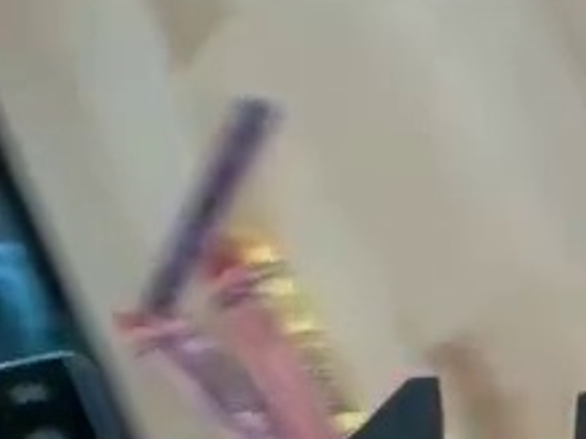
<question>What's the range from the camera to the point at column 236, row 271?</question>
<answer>30 cm.</answer>
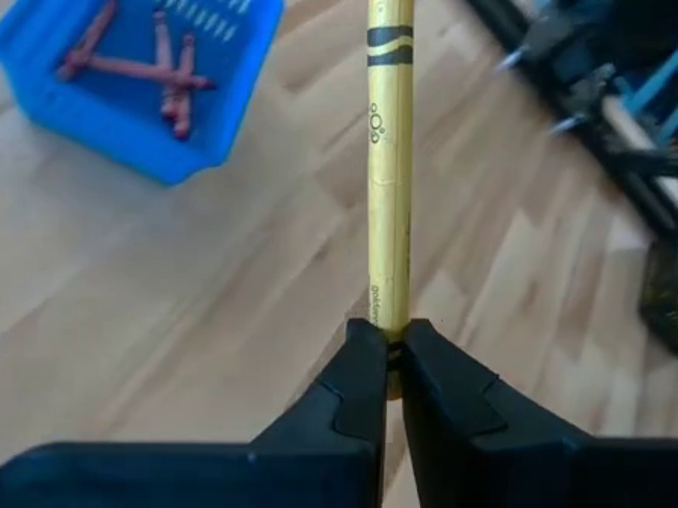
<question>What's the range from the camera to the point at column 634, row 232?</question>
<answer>62 cm.</answer>
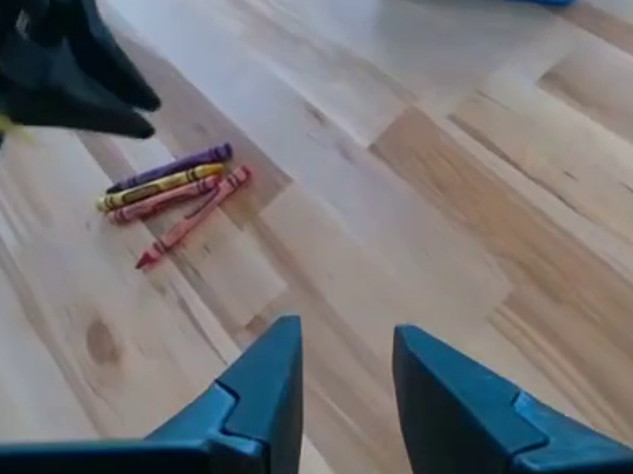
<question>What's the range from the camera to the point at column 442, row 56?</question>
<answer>33 cm.</answer>
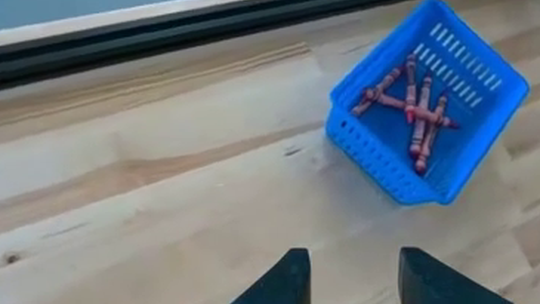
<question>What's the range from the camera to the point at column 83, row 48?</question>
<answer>35 cm.</answer>
